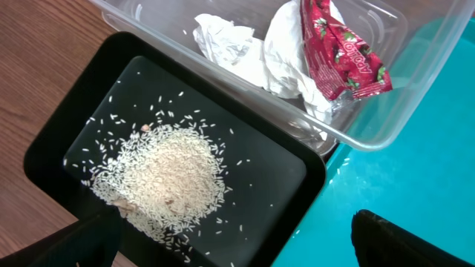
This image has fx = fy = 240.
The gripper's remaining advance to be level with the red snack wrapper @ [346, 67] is 5.6 in.
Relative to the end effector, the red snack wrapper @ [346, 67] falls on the right.
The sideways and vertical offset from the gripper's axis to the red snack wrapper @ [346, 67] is 3.7 in right and 1.3 in up.
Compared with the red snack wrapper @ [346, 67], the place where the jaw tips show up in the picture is lower.
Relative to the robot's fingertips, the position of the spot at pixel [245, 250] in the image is lower.
